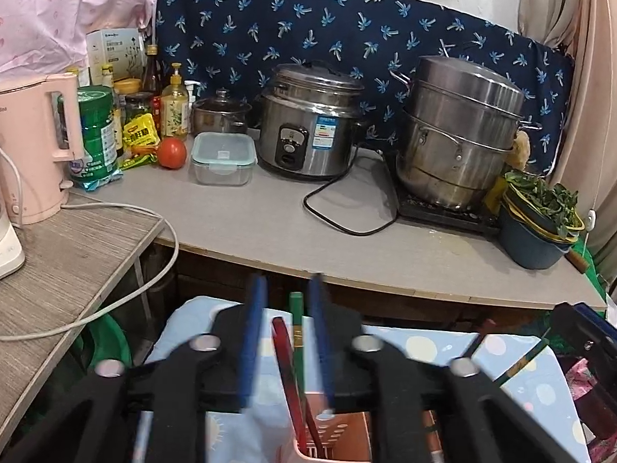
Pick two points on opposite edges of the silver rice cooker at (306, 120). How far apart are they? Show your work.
Physical span ≈ 23.6 cm
Edge pixels: (262, 116), (359, 125)
Apparent span = √((359 − 262)² + (125 − 116)²) = 97 px
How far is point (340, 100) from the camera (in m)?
0.708
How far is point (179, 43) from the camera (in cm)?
95.2
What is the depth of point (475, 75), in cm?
52.0
